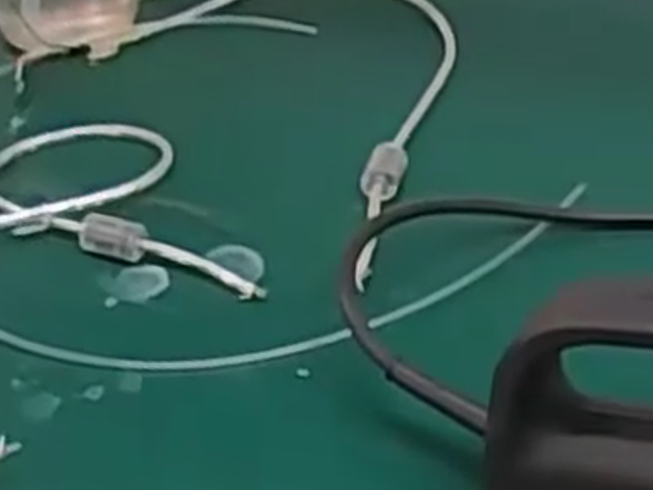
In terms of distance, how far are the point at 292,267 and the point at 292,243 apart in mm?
15

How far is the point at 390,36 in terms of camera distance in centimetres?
63.1

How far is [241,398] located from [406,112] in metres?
0.19

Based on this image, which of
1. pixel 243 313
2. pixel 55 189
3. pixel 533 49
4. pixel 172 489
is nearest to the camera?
pixel 172 489

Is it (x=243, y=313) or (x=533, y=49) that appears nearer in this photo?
(x=243, y=313)

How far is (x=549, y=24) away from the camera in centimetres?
63.7

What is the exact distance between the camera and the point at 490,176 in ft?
1.80

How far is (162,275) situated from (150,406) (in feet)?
0.23

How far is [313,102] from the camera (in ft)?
1.93

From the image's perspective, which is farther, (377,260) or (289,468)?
(377,260)

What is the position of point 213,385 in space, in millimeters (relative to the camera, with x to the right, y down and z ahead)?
(-42, 52, 455)

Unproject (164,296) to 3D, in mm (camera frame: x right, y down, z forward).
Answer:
(-65, 21, 496)

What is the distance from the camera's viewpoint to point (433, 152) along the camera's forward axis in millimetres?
556

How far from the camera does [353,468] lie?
41.6cm

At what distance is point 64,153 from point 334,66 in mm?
138

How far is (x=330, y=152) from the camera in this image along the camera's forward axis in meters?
0.56

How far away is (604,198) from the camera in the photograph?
0.54 metres

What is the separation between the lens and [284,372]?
1.503 feet

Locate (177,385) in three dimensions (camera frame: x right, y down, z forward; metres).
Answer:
(-0.055, 0.052, 0.458)

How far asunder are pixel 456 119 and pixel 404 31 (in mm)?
78

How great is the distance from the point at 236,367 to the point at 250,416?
3.0 centimetres

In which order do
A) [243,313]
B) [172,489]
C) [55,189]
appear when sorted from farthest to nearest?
[55,189] → [243,313] → [172,489]

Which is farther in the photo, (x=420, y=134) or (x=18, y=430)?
(x=420, y=134)
